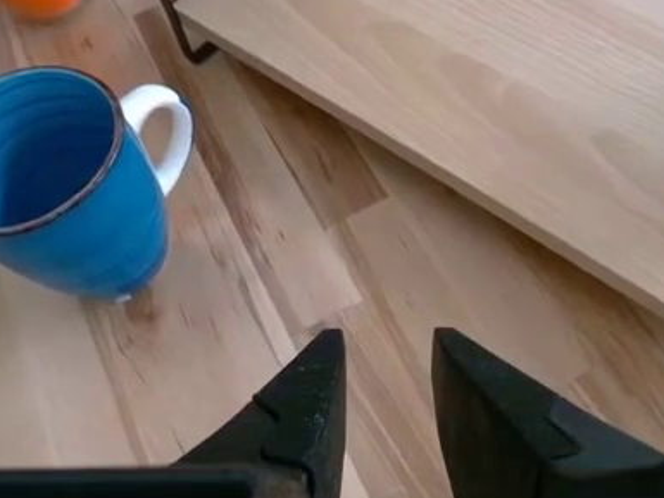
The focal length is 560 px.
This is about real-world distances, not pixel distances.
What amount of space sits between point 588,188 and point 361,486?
18.0 centimetres

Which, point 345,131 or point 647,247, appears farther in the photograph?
point 345,131

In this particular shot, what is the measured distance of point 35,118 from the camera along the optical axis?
0.268 metres

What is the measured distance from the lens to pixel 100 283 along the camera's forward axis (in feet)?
0.883

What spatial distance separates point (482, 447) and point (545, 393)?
12 mm

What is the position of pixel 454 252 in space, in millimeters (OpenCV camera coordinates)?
(68, 2, 311)

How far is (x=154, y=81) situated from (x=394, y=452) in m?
0.286

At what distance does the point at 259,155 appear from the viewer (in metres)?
0.351

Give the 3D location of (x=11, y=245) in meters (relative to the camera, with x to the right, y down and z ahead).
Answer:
(-0.127, -0.001, 0.221)

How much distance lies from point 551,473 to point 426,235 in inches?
10.31

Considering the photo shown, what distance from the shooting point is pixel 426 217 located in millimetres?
322

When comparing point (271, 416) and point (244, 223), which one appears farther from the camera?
point (244, 223)

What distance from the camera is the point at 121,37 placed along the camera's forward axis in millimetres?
408

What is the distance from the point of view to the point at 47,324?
309mm

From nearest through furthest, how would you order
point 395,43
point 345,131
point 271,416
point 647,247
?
point 271,416, point 647,247, point 395,43, point 345,131

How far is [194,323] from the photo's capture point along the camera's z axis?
0.995ft

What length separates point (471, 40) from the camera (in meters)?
0.321

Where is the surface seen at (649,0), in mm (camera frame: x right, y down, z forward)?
(185, -145, 324)

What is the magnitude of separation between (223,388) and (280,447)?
23.5 cm

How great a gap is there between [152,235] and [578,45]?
0.832 ft

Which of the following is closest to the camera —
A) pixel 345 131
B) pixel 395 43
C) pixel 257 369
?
pixel 257 369

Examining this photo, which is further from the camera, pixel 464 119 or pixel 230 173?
pixel 230 173

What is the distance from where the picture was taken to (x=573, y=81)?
11.89 inches
